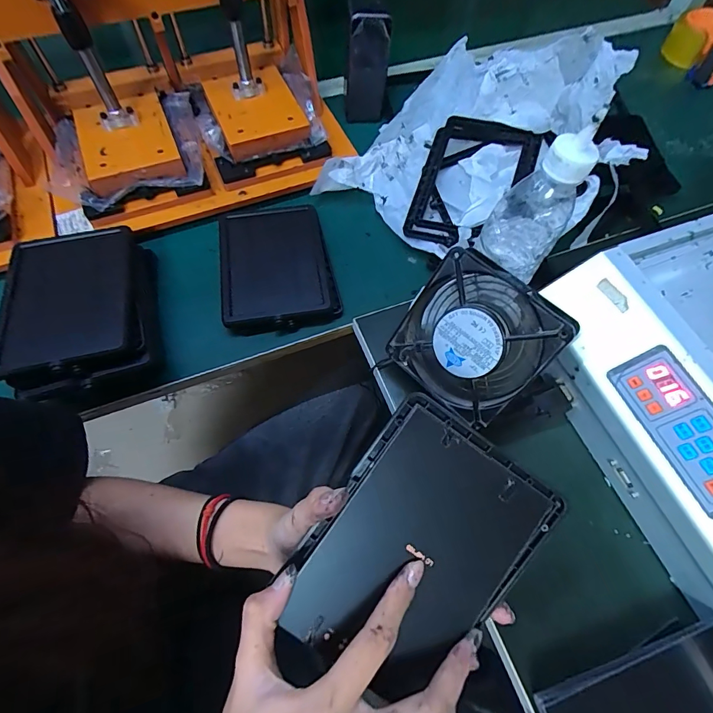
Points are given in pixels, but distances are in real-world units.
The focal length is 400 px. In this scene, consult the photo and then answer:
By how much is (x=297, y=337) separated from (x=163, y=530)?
220 millimetres

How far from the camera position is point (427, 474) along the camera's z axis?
0.296 meters

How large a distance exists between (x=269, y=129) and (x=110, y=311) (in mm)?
287

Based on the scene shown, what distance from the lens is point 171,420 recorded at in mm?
1164

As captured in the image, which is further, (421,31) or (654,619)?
(421,31)

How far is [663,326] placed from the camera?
29.8 centimetres

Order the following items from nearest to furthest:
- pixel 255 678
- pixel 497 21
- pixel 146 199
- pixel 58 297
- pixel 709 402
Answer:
pixel 255 678 → pixel 709 402 → pixel 58 297 → pixel 146 199 → pixel 497 21

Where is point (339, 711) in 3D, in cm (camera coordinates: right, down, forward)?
(-0.8, 16.9, 18.6)

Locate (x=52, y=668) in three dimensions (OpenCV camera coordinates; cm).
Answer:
(-26.1, 26.8, 33.5)

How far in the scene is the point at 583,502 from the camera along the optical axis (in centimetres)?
34.8

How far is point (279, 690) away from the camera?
0.203 meters

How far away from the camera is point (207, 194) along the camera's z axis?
494mm

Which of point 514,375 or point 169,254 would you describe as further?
point 169,254

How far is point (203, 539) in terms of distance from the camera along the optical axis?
1.002ft

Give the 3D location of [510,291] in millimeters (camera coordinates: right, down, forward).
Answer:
(136, -57, 356)

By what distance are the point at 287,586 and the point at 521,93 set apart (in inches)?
22.85

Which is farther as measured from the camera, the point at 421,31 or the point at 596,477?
the point at 421,31

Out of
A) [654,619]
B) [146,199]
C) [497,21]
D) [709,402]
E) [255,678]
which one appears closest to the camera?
[255,678]

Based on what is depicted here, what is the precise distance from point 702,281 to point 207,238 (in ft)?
1.640

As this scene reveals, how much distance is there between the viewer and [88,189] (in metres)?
0.456

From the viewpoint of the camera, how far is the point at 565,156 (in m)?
0.273

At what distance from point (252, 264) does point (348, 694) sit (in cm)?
40.9

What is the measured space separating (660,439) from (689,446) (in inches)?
0.64
